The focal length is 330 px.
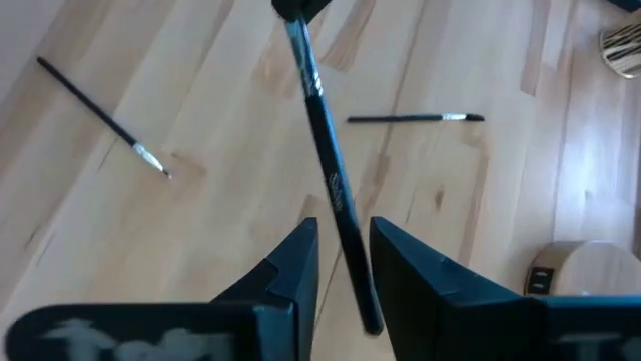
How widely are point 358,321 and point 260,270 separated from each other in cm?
24.7

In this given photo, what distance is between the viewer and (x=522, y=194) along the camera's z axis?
1.160ft

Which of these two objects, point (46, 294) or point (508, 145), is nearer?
point (46, 294)

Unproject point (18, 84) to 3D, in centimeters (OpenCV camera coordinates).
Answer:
(-24.1, -7.4, 25.8)

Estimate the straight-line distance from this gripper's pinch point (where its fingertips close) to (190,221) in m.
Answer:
0.199

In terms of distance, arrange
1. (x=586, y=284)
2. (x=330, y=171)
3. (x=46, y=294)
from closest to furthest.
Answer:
(x=330, y=171) → (x=46, y=294) → (x=586, y=284)

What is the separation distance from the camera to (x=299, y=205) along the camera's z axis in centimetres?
29.4

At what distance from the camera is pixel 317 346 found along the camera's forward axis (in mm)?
274

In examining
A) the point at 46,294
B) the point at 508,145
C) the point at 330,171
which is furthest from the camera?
the point at 508,145

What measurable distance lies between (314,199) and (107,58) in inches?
8.57

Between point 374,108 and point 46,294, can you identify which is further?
point 374,108

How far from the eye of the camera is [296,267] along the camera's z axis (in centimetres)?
7.0

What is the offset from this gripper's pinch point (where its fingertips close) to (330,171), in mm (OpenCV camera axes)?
(-7, -20, 3)

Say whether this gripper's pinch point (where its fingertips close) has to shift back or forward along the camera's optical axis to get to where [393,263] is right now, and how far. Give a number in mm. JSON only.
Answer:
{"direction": "back", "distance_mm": 27}

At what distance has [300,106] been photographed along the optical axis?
31.2 cm

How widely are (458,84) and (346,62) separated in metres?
0.132

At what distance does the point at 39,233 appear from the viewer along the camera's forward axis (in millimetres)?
243

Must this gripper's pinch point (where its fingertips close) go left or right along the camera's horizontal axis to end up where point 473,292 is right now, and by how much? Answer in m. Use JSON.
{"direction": "right", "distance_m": 0.018}

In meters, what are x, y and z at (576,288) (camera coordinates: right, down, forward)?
(0.246, 0.106, 0.307)

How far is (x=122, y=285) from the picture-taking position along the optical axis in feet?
0.816

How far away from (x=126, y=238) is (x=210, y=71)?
0.525 feet

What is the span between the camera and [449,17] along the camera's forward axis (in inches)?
14.88

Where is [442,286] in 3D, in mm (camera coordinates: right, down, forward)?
(24, 21, 62)

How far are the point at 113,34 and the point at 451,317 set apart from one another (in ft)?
1.115

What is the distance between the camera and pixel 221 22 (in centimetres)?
31.0

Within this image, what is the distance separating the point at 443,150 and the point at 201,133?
24.0 centimetres
